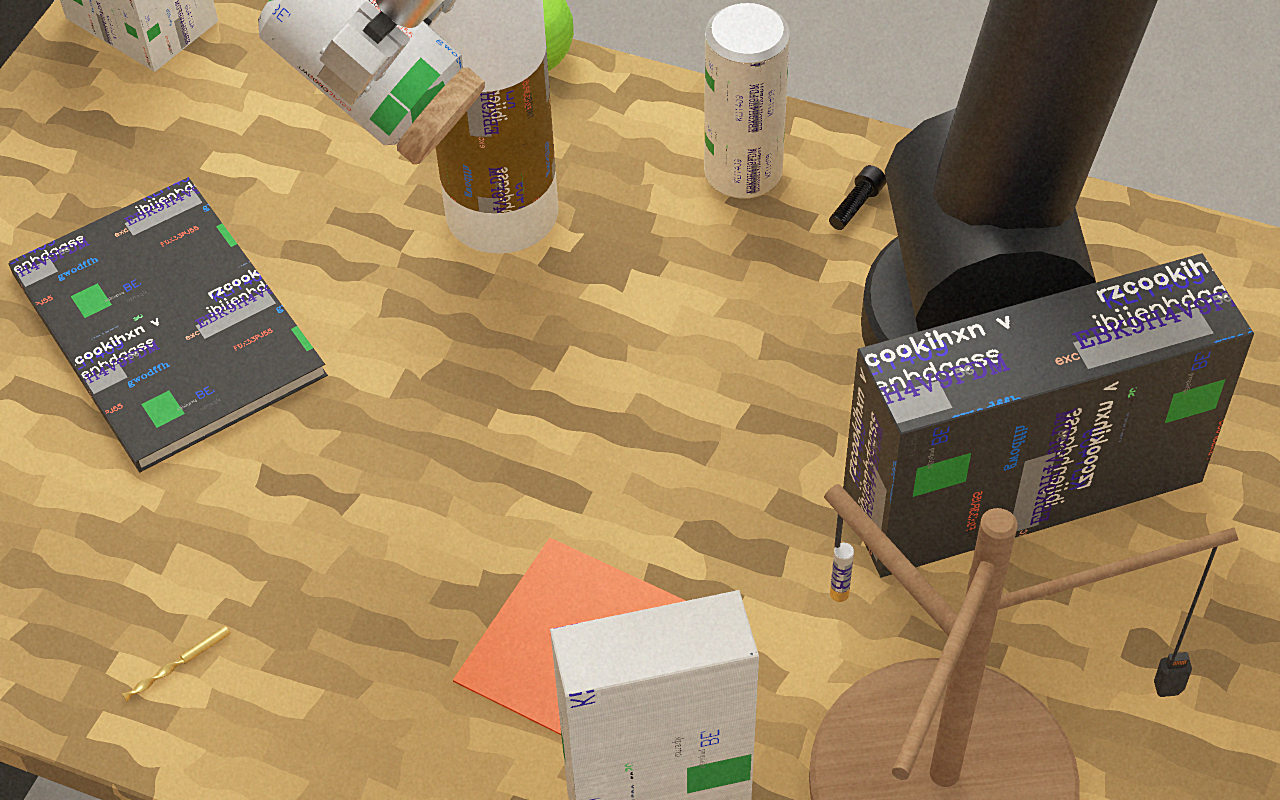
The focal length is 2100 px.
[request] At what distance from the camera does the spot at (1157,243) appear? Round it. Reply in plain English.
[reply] It's roughly 1.4 metres from the lens.
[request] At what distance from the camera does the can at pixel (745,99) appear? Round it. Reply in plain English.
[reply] It's roughly 1.3 metres from the lens.
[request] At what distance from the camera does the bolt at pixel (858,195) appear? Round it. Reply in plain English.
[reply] It's roughly 1.4 metres from the lens.
